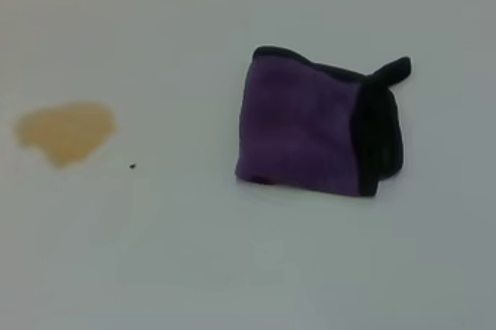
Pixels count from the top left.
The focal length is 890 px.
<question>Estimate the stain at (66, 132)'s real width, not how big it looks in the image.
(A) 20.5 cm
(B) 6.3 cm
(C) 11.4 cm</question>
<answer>B</answer>
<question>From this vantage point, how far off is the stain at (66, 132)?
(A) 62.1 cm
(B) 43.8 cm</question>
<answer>A</answer>
